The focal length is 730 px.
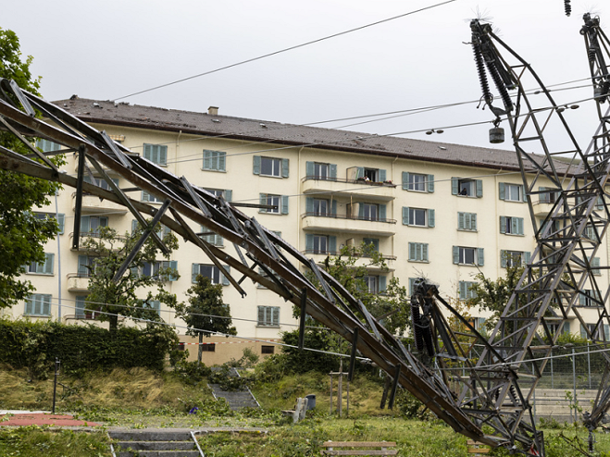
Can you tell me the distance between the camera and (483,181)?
53.9 m

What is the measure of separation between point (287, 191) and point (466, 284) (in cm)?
1466

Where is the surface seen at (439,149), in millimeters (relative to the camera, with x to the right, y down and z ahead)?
(10128, -5979, 56089)

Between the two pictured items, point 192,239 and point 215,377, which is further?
point 215,377

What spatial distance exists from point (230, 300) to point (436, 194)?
17.0m

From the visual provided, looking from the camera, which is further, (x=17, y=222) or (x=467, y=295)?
(x=467, y=295)

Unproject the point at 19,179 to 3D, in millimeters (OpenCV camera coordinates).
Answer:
(-8361, -1454, 21253)

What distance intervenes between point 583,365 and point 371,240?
1708 cm

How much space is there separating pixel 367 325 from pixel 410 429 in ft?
34.8

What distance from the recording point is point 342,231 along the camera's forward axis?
49.3m

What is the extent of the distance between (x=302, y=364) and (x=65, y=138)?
2919 centimetres

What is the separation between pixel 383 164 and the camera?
5116 centimetres

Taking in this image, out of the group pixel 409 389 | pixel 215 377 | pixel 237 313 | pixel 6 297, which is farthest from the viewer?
pixel 237 313

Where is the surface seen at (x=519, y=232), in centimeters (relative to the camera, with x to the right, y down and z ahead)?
(1566, 31, 5434)

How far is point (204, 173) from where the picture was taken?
4666 cm

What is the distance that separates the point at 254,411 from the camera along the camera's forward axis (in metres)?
29.6

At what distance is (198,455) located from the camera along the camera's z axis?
16892 mm

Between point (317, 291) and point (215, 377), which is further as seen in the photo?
point (215, 377)

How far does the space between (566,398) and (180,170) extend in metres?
26.4

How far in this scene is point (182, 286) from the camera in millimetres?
45349

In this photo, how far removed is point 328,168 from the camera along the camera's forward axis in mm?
49617

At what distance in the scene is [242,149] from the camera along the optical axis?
48.3m

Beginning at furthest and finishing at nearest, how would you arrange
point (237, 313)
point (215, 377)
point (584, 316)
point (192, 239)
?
point (584, 316) → point (237, 313) → point (215, 377) → point (192, 239)
